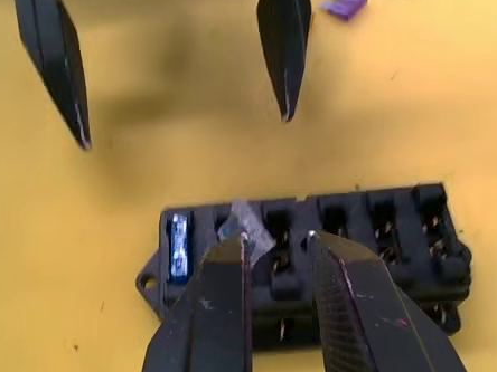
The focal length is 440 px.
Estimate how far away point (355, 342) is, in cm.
6.5
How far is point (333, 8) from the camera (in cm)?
22.0
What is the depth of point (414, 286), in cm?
13.2
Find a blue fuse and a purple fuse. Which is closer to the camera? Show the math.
Blue fuse: at (179, 261), depth ≈ 14.1 cm
Purple fuse: at (344, 5), depth ≈ 22.0 cm
Comparison: 14.1 < 22.0
Closer: blue fuse
